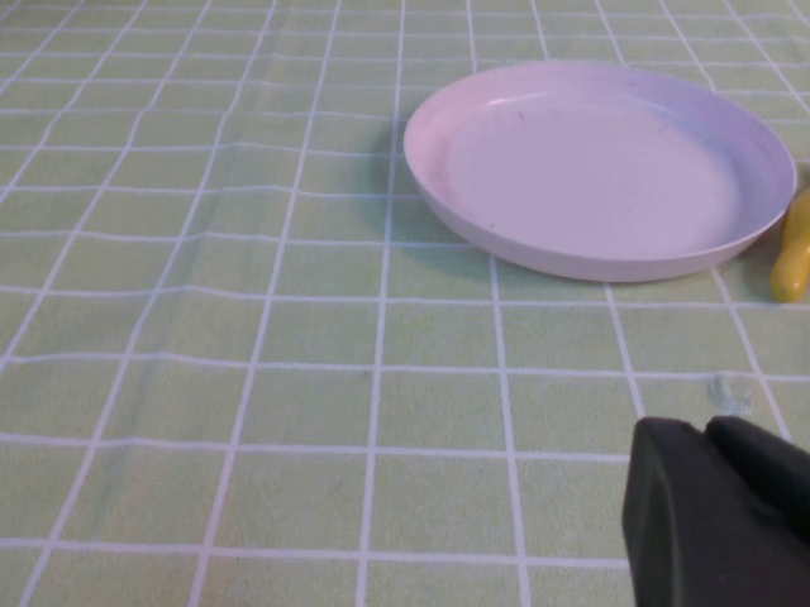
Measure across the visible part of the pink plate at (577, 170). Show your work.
True size ≈ 17.9 cm
Edges: (405, 150), (792, 193)
Size in the image = √((792 − 405)² + (193 − 150)²) = 389 px
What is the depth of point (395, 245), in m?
0.353
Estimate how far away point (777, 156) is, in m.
0.372
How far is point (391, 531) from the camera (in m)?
0.241
